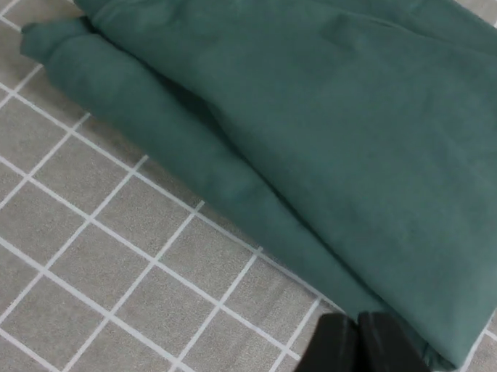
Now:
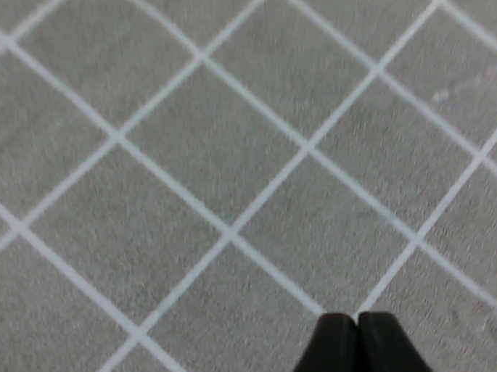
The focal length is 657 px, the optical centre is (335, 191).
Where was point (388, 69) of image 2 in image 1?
out of view
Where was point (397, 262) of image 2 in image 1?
out of view
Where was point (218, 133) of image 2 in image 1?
out of view
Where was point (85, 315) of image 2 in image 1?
out of view
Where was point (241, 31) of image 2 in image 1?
out of view
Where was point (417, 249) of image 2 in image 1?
out of view
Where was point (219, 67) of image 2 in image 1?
out of view
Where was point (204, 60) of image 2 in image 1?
out of view
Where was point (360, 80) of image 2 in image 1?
out of view
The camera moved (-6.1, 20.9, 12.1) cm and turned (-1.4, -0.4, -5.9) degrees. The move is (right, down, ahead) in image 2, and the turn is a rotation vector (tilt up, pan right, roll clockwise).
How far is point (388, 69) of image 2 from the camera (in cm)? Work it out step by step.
Match in image 1: out of view, so can't triangulate
Depth: about 23.6 cm
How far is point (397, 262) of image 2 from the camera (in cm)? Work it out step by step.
Match in image 1: out of view, so can't triangulate
Depth: about 21.6 cm
